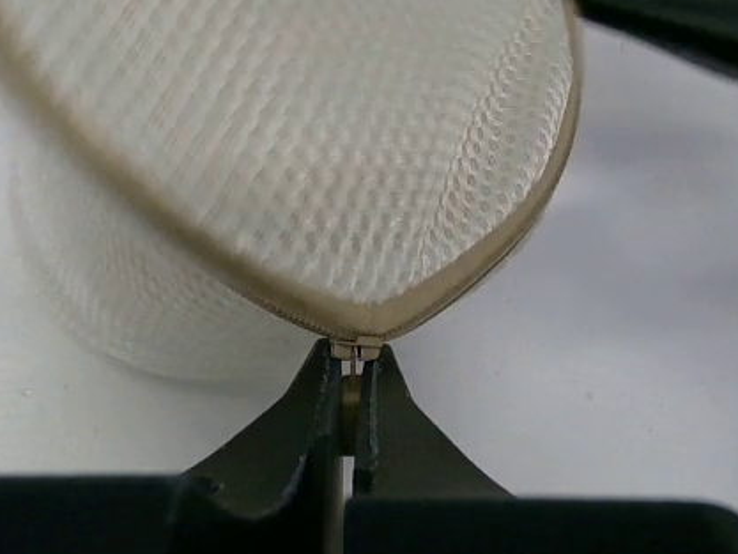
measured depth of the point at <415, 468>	0.081 metres
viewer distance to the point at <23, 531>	0.033 metres
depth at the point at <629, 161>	0.455 metres
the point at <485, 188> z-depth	0.147 metres
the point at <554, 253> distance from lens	0.398 metres
